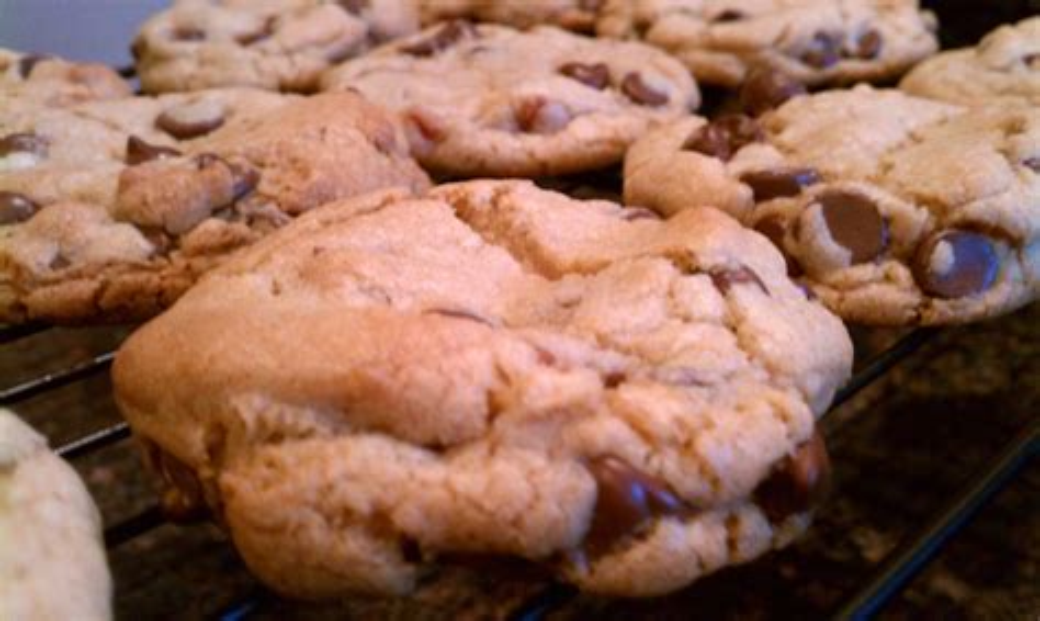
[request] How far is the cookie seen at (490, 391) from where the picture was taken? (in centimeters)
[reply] ~16.0 cm
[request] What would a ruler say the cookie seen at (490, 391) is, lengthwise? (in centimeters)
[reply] ~7.5 cm
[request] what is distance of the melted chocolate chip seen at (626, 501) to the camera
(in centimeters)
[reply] ~15.5 cm
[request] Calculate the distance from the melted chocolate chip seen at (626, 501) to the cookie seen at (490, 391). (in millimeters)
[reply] ~18 mm
